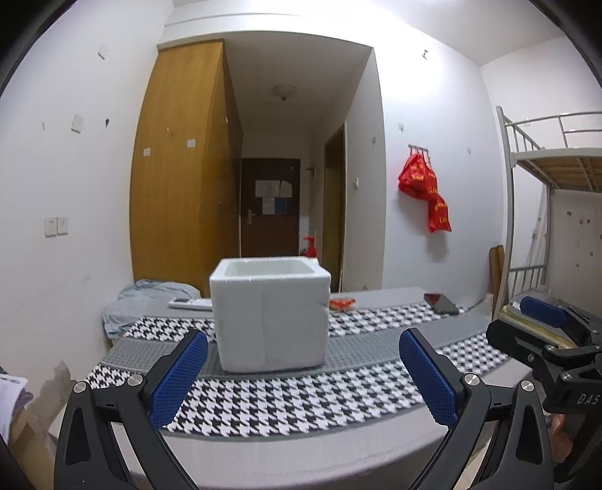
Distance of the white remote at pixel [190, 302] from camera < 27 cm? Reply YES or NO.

NO

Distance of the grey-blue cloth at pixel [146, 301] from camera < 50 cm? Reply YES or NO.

NO

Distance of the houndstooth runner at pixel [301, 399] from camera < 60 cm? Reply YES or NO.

YES

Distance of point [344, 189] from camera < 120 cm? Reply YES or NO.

NO

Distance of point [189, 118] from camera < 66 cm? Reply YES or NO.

NO

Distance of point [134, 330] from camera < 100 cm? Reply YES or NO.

YES

